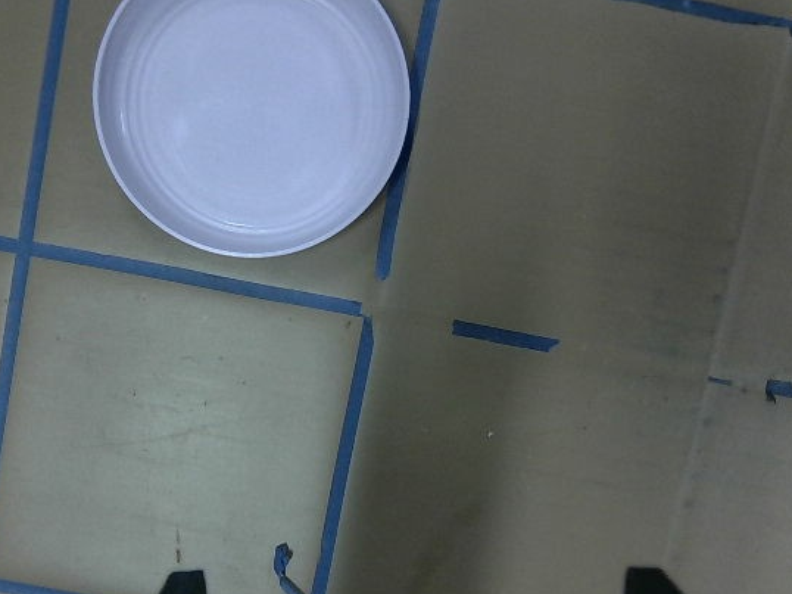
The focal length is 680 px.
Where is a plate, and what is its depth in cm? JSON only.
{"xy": [252, 92], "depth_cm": 44.9}
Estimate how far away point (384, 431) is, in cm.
47.5
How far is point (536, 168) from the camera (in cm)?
46.0
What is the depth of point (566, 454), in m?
0.478
